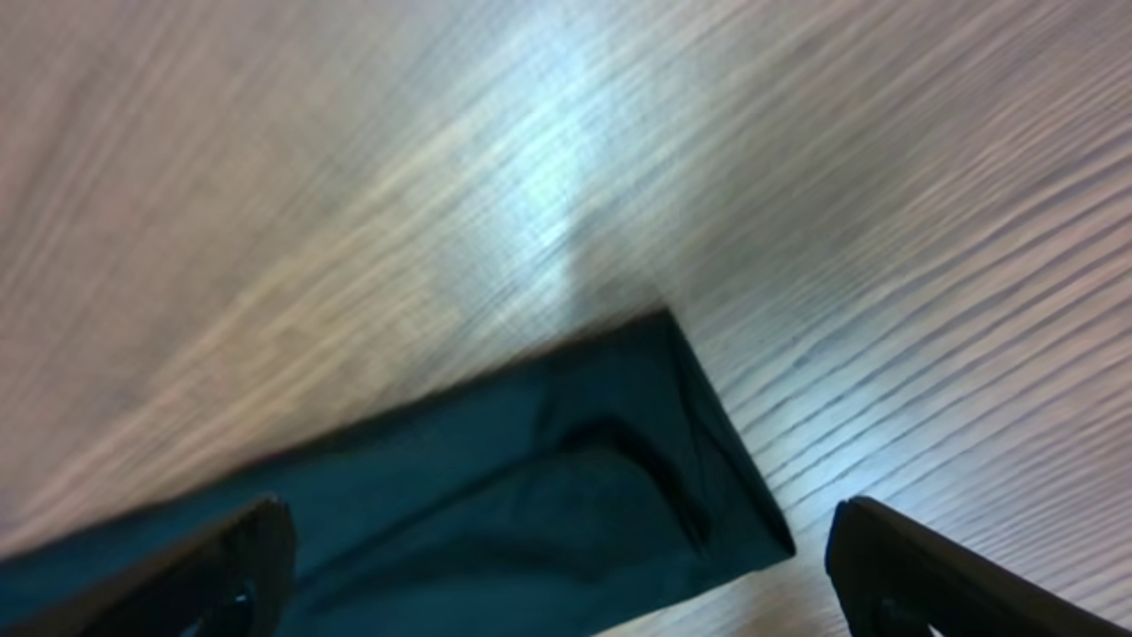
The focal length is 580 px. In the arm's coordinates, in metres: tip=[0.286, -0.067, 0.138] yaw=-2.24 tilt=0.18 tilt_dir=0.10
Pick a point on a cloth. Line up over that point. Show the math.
Cloth: pixel (543, 503)
Spot straight below the gripper: (610, 293)
Gap right in the picture ≈ -0.027 m
Gap up in the picture ≈ -0.101 m
Picture right, in the arm's axes = (cos(yaw), sin(yaw)) = (cos(-2.24), sin(-2.24)) = (-0.620, -0.784)
Picture up, in the arm's axes = (-sin(yaw), cos(yaw)) = (0.784, -0.620)
Move = gap right · picture right + gap up · picture up = -0.027 · (-0.620, -0.784) + (-0.101) · (0.784, -0.620) = (-0.062, 0.084) m
Goal = tip + move = (0.286, -0.067) + (-0.062, 0.084) = (0.224, 0.017) m
Distance to move = √((-0.062)² + 0.084²) = 0.104 m
Lined up before the move (within 0.02 m)? 0.104 ≥ 0.02, so no
